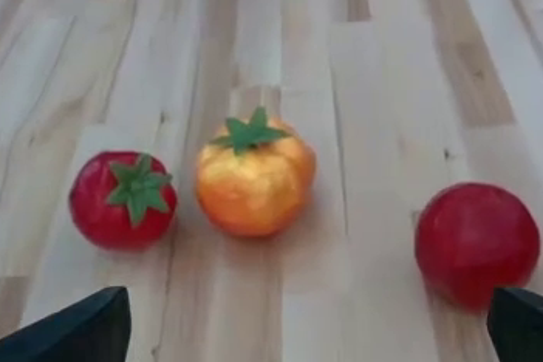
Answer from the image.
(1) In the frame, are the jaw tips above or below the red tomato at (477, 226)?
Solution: Below.
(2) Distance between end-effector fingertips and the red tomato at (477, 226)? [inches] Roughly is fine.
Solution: 7 in.
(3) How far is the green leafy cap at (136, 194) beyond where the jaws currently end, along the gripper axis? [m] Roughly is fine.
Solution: 0.20 m.
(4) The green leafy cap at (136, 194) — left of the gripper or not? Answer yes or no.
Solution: Yes.
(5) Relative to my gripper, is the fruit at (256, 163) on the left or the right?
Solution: Left.
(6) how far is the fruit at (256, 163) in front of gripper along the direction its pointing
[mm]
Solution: 196 mm.
